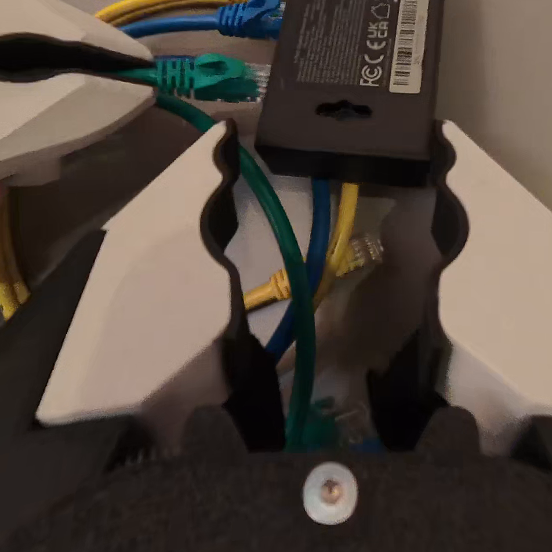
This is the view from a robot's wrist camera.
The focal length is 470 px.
From the camera, the point at (x=418, y=405) is more distant than the point at (x=215, y=294) by 80 millimeters.
Looking at the point at (x=68, y=516) and the point at (x=175, y=253), what sits nearer the lens is the point at (x=68, y=516).
Taking depth into account, the point at (x=215, y=294) and the point at (x=185, y=41) are 159 millimeters apart.
In this image, the depth of the point at (x=185, y=41) is roughly 196 millimeters.
The vector from the point at (x=448, y=207) to the point at (x=418, y=405) has a length of 85 millimeters.
The camera is separated from the point at (x=448, y=207) by 98 millimeters.
Looking through the camera, the point at (x=137, y=282) is about 86 millimeters away.
